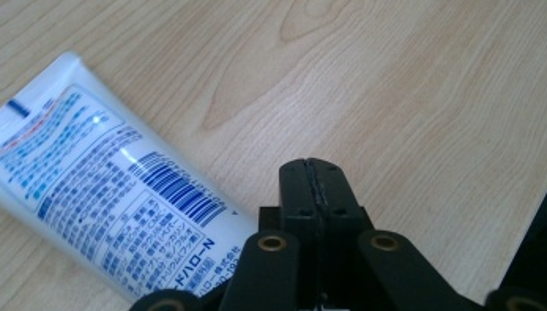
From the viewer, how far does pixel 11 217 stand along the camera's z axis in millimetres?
124

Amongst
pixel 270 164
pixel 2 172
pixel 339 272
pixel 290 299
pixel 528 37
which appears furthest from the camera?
pixel 528 37

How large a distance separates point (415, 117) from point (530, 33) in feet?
0.27

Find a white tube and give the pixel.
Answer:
(85, 185)

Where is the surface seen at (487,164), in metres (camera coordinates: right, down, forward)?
(0.092, 0.004, 0.147)

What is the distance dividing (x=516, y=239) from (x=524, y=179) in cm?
2.7

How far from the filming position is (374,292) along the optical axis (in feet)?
0.20

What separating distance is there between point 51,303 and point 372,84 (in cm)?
15.3

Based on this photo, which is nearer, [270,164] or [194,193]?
[194,193]

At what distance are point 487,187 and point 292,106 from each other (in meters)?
0.09

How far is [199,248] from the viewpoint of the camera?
0.10 meters

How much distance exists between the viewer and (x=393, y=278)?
0.06 meters

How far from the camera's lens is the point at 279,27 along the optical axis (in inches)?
6.40

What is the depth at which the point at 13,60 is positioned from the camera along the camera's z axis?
0.15 meters

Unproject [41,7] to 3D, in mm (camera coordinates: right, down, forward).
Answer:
(-105, -67, 156)

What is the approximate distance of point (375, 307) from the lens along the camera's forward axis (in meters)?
0.06

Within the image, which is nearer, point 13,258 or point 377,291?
point 377,291

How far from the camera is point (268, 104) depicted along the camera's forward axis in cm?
14.8
